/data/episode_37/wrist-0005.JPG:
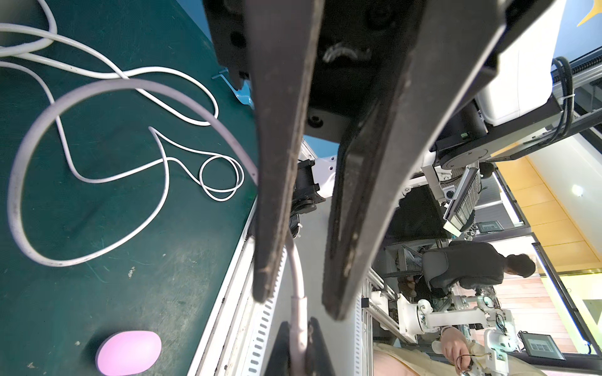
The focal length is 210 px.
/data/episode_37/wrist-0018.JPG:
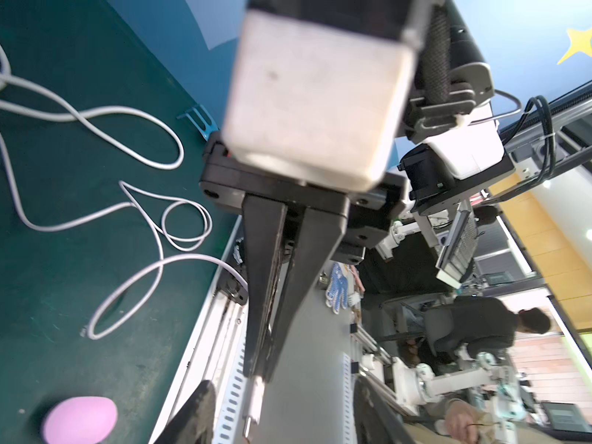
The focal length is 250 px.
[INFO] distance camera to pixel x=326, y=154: 4.9 centimetres
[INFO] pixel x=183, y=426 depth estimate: 6.4 centimetres
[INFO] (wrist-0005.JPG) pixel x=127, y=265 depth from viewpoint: 27.0 centimetres
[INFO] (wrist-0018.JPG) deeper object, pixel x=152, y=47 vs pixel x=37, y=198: pixel x=152, y=47
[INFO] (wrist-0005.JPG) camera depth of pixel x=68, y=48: 28.3 centimetres
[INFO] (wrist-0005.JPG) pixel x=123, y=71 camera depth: 33.1 centimetres
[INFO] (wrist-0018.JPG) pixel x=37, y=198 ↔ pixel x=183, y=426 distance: 35.4 centimetres
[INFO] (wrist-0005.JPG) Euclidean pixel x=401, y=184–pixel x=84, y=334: 34.0 centimetres
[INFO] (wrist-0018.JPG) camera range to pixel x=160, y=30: 52.3 centimetres
